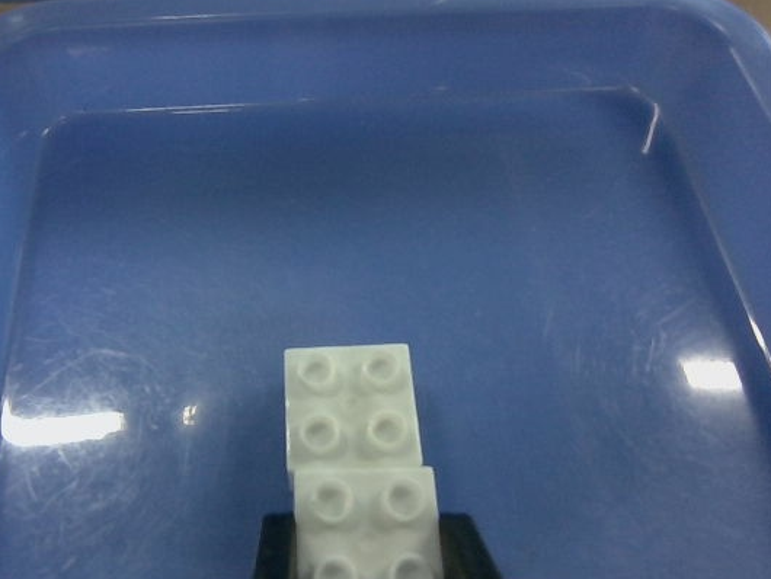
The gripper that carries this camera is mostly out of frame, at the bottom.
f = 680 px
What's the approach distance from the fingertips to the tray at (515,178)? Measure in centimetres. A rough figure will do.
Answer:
About 8 centimetres
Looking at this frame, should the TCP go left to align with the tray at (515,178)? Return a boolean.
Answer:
False
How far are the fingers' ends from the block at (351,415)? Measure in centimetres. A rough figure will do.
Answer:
About 3 centimetres
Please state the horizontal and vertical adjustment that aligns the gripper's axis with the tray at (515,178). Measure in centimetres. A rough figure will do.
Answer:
Right 5 centimetres / up 9 centimetres
